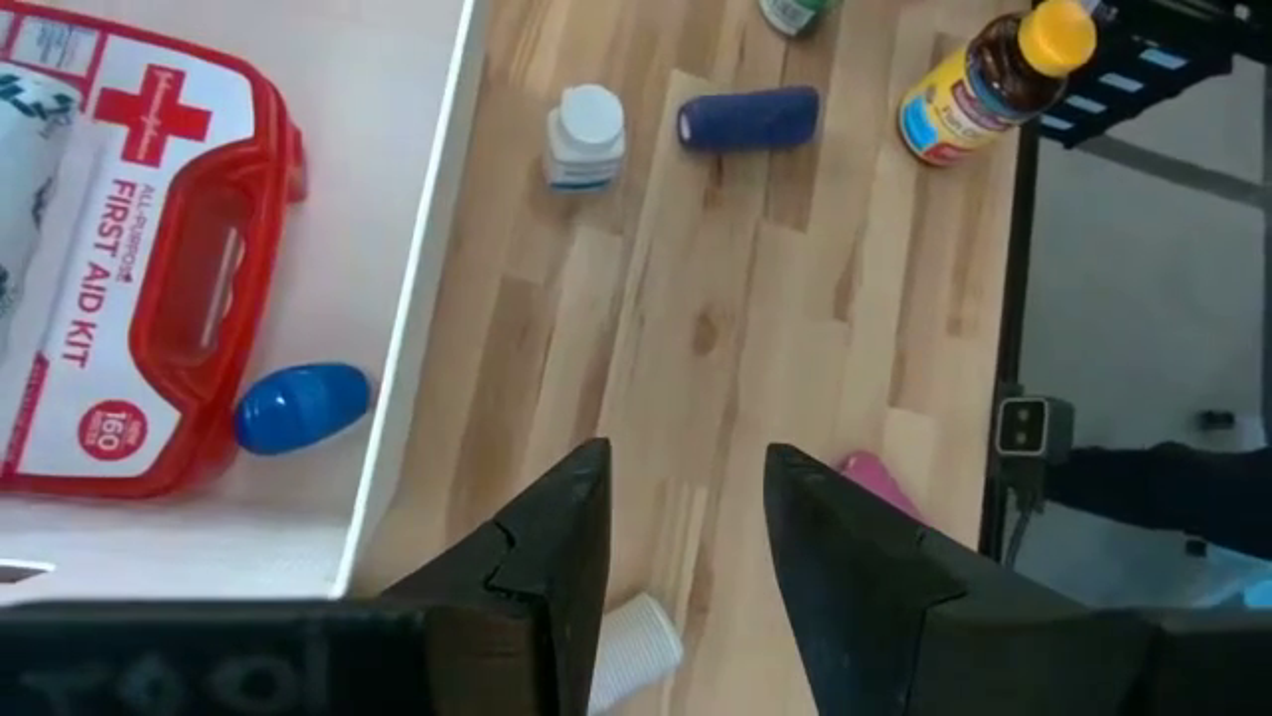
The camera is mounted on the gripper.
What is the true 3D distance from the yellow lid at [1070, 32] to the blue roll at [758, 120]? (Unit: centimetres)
A straight line from the yellow lid at [1070, 32] to the blue roll at [758, 120] would be 20.5 cm long.

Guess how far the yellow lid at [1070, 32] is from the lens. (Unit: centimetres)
From the lens, the yellow lid at [1070, 32] is about 41.5 cm away.

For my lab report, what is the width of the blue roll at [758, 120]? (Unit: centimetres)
The physical width of the blue roll at [758, 120] comes out to 3.9 cm.

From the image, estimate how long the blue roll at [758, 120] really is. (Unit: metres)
The real-world length of the blue roll at [758, 120] comes to approximately 0.108 m.

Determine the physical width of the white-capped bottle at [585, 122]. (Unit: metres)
The white-capped bottle at [585, 122] has a width of 0.049 m.

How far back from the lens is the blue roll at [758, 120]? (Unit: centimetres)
In camera coordinates, the blue roll at [758, 120] has a depth of 47.3 cm.

